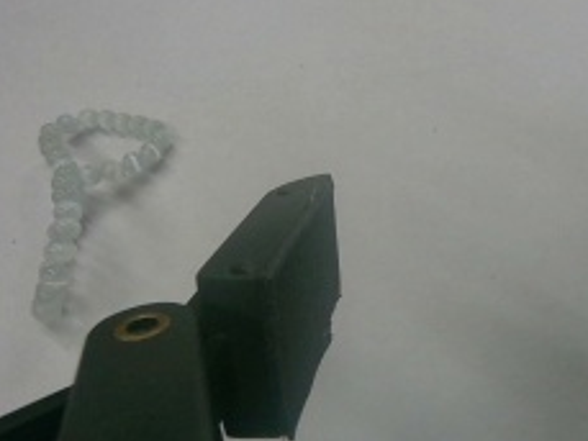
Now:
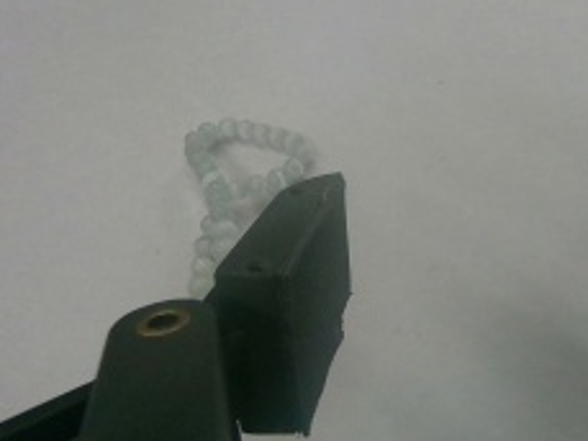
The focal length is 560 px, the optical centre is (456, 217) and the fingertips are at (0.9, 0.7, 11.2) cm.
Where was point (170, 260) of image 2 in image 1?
[26, 248]
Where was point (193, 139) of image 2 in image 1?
[49, 130]
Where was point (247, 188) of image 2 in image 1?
[101, 173]
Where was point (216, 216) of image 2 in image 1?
[59, 198]
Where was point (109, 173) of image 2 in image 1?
out of view
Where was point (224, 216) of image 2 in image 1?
[68, 198]
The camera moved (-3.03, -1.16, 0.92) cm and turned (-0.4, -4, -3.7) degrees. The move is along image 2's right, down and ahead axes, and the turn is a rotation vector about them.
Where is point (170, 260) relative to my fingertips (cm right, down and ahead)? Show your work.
Same point in image 1: (26, 248)
Lens distortion: small
Corrected for the turn = (26, 248) rotated by (0.4, 4, 3.7) degrees = (84, 217)
Shift in x = 84 - 170 = -86 px
Pixels from centre = 84 - 456 = -372 px
Depth = (focal length × move right - pixels from centre × move ahead) / shift = (560 × (-3.03) - (-372) × 0.92) / (-86) = (-1696.8 - (-342.24)) / (-86) = -1354.56 / (-86) = 15.8 cm
Right of the camera = (x - centre x) × depth / focal length = (170 - 456) × 15.8 / 560 = -8.1 cm
Down from the camera = (y - centre y) × depth / focal length = (260 - 217) × 15.8 / 560 = 1.2 cm
From the fingertips = (right, down, depth) - fingertips = (-8.1, 1.2, 15.8) - (0.9, 0.7, 11.2) = (-9.0, 0.5, 4.6) cm
Would the fingertips close on that exact spot? no
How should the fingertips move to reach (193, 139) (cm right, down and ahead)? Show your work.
Same point in image 1: (49, 130)
Lens distortion: small
Corrected for the turn = (49, 130) rotated by (0.4, 4, 3.7) degrees = (112, 106)
Shift in x = 112 - 193 = -81 px
Pixels from centre = 112 - 456 = -344 px
Depth = (focal length × move right - pixels from centre × move ahead) / shift = (560 × (-3.03) - (-344) × 0.92) / (-81) = (-1696.8 - (-316.48)) / (-81) = -1380.32 / (-81) = 17.0 cm
Right of the camera = (x - centre x) × depth / focal length = (193 - 456) × 17.0 / 560 = -8.0 cm
Down from the camera = (y - centre y) × depth / focal length = (139 - 217) × 17.0 / 560 = -2.4 cm
From the fingertips = (right, down, depth) - fingertips = (-8.0, -2.4, 17.0) - (0.9, 0.7, 11.2) = (-8.9, -3.1, 5.8) cm
Would the fingertips close on that exact spot? no
